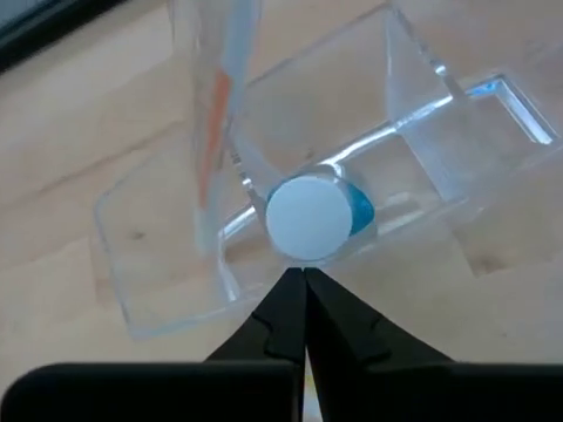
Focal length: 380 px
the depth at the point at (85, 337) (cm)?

The point at (85, 337) appears at a camera distance of 22 cm.

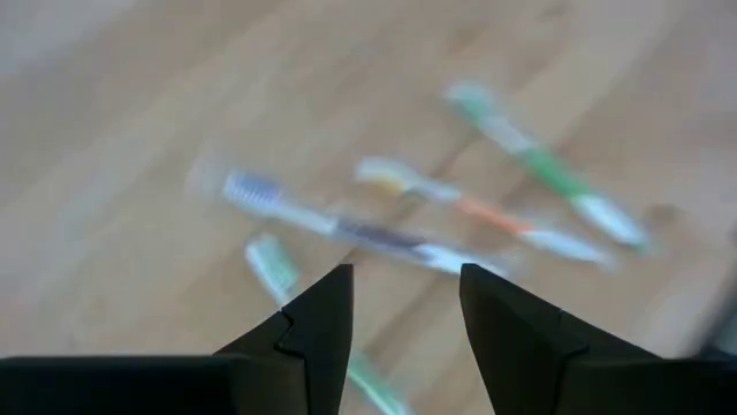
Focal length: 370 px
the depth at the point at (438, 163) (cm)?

The point at (438, 163) appears at a camera distance of 25 cm.

